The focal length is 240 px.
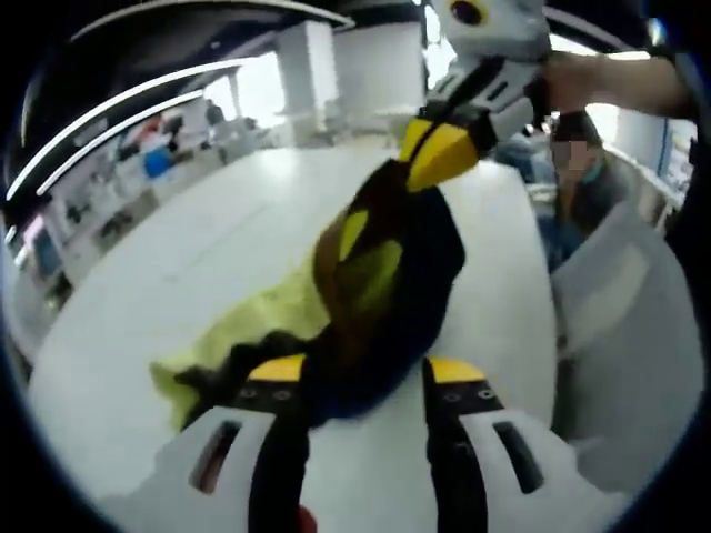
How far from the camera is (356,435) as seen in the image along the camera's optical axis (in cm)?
15.9

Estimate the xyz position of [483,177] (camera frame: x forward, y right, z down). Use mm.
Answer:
(540, 312, -218)

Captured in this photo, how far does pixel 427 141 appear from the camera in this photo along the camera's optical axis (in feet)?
0.406

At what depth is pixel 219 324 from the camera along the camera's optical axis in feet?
0.637

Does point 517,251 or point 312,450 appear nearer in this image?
point 312,450

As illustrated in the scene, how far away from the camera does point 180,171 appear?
158.0 cm

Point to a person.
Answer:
(583,178)

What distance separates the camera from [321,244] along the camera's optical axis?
14.5 centimetres

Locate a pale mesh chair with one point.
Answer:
(622, 322)

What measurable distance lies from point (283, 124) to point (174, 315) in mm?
3016

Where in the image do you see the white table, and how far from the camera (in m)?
(222, 255), 0.370 m

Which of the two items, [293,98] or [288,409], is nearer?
[288,409]

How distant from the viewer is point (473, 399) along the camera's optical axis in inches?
2.74

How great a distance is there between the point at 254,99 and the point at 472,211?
564.4 centimetres

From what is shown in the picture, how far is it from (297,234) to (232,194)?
37.1cm

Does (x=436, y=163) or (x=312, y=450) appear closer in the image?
(x=436, y=163)

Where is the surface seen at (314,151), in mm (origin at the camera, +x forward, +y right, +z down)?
(851, -196, -428)

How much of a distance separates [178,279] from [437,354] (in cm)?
43.0

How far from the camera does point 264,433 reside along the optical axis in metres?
0.051

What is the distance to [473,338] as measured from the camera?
0.724 ft
